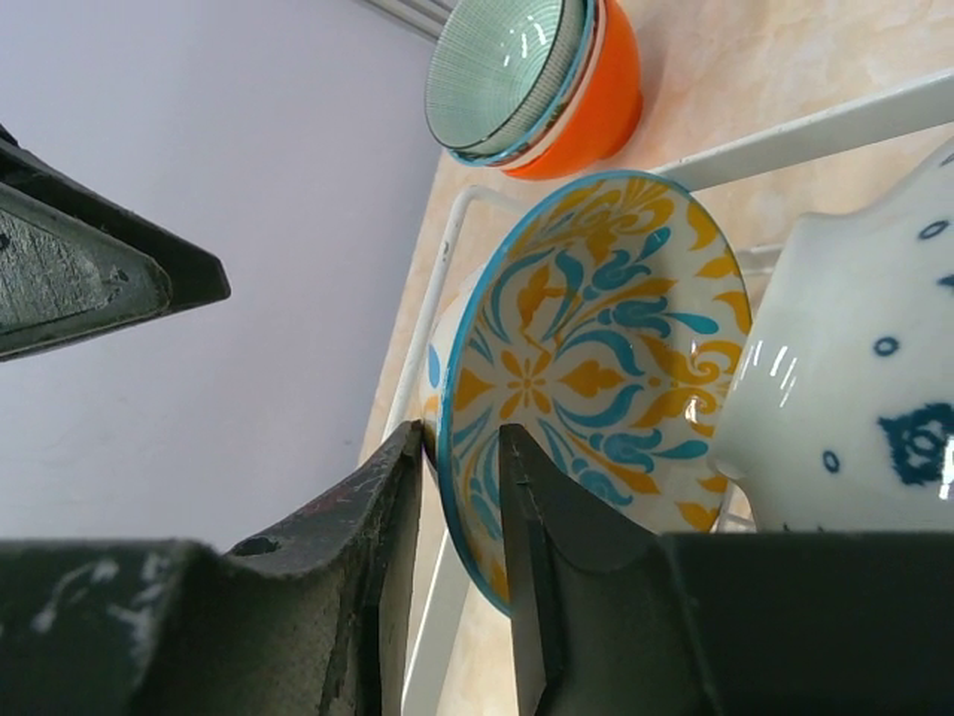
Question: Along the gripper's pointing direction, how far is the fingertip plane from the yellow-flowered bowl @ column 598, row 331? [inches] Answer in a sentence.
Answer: The gripper's remaining advance to be level with the yellow-flowered bowl @ column 598, row 331 is 1.9 in.

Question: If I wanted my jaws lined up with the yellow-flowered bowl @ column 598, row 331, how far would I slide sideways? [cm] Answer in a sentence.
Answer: Lining my fingers up with the yellow-flowered bowl @ column 598, row 331 takes a sideways move of 4.3 cm right.

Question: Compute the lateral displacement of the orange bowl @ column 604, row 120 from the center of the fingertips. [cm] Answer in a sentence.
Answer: The sideways correction needed to align the end effector with the orange bowl @ column 604, row 120 is 7.4 cm right.

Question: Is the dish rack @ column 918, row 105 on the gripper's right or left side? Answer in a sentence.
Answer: For alignment with the dish rack @ column 918, row 105, the direction of travel is right.

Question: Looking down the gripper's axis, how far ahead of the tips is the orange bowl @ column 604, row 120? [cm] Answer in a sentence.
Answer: Counting only the direction the gripper points, the orange bowl @ column 604, row 120 is ahead of the jaw tips by 22.5 cm.

